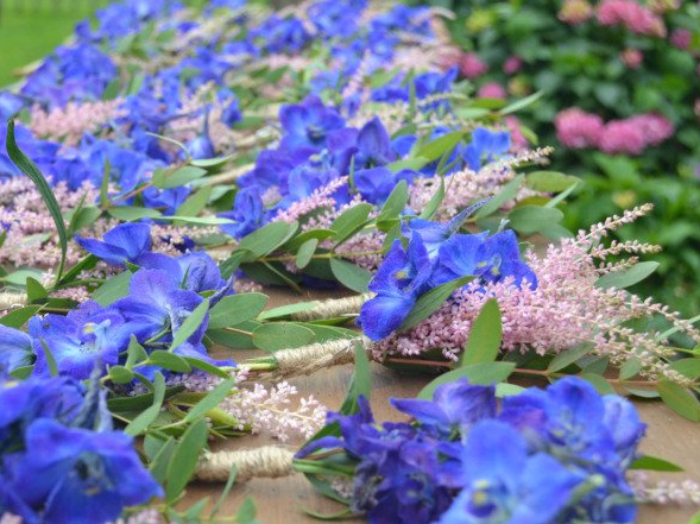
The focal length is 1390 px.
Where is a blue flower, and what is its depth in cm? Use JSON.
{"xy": [503, 496], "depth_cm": 36.5}
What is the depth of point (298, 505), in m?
0.436
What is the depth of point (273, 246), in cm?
57.9
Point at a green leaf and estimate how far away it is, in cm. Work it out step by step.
Position in the image: (42, 190)
Edges: (10, 119), (61, 278)
Span in pixels = sqrt((61 - 10)**2 + (278 - 119)**2) = 167 px
Real span ~ 6.3 cm
Depth = focal length * real span / span in pixels = 1390 * 6.3 / 167 = 52.4 cm
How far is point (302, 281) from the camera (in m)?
0.613
